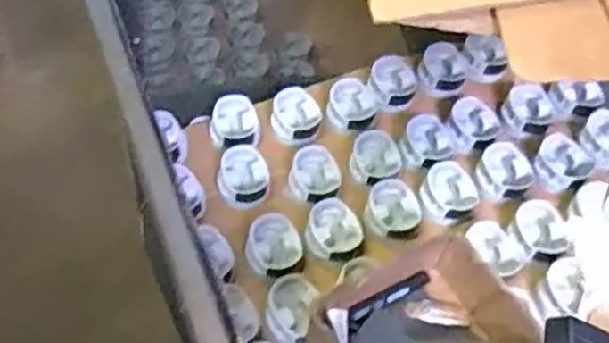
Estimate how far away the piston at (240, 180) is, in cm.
95.4
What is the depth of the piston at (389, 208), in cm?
93.3
